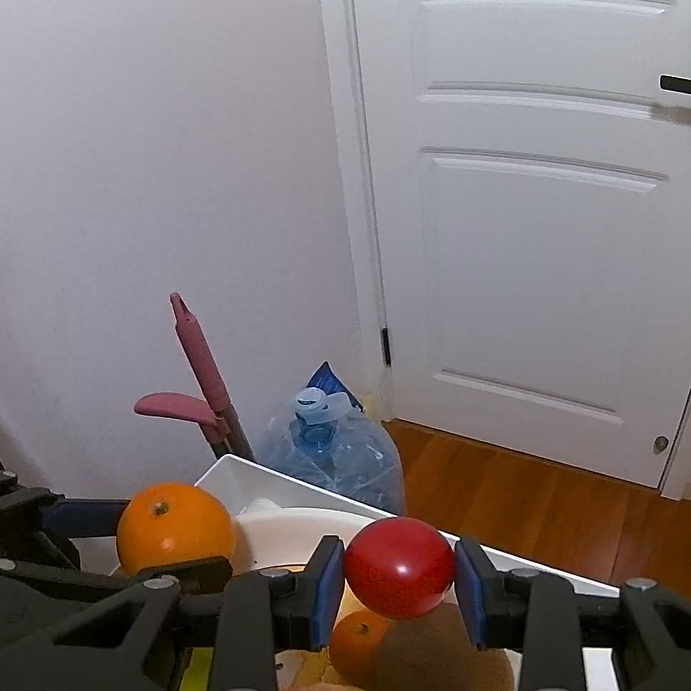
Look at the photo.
How much distance lies between the small red tomato at (397,562) and the orange at (172,524), point to point? Roughly is fine. Write numbers in words.
=> thirteen centimetres
What would you say the width of the small red tomato is? Roughly is fine. Write numbers in words.
=> three centimetres
Of the two, the small red tomato and the orange at (172,524), which one is farther back?
=> the orange
